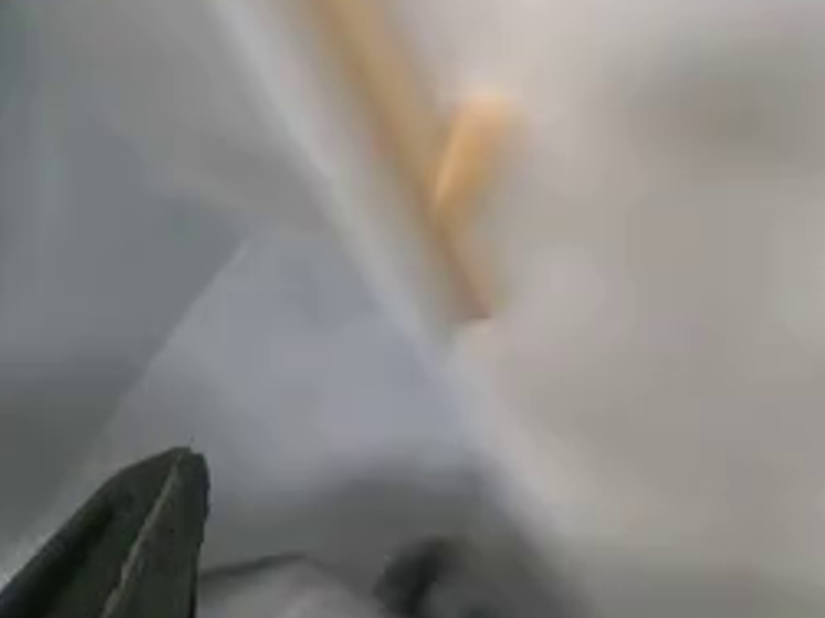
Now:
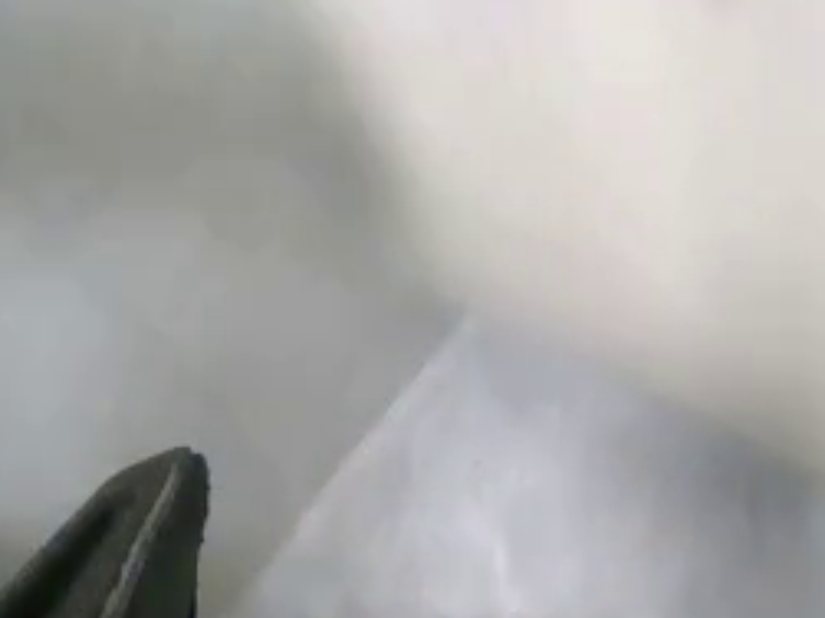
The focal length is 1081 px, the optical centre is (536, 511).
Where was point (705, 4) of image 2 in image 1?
out of view
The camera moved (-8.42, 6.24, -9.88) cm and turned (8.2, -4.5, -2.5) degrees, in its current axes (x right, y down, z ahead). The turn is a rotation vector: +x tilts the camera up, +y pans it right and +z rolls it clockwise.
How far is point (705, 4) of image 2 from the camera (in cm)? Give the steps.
In image 1: out of view, so can't triangulate
Depth ~ 45.0 cm
